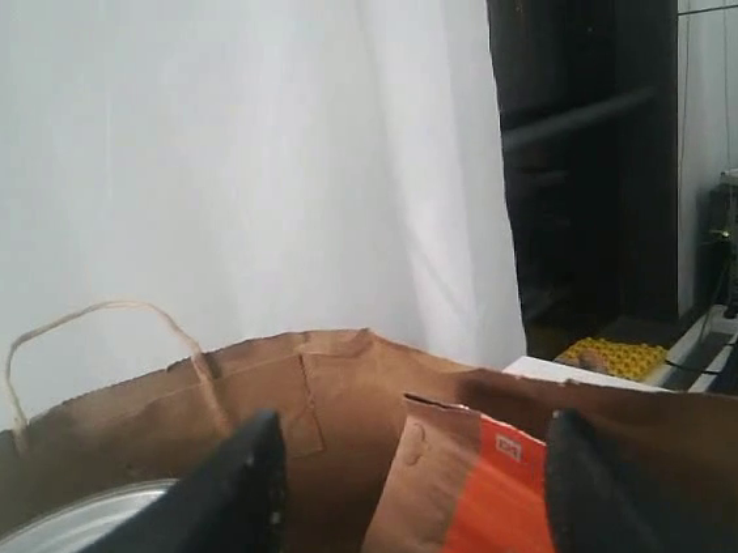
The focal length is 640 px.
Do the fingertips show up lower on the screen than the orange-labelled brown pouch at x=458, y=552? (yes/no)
no
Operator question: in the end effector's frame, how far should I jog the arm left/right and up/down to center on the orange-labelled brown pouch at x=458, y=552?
1.6cm to the right, then 9.3cm down
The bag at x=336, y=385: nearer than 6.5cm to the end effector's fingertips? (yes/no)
no
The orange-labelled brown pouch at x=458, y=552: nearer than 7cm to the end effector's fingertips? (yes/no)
no
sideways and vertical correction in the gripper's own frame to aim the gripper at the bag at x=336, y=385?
3.2cm to the left, then 6.4cm down
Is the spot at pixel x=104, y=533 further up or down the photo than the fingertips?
down
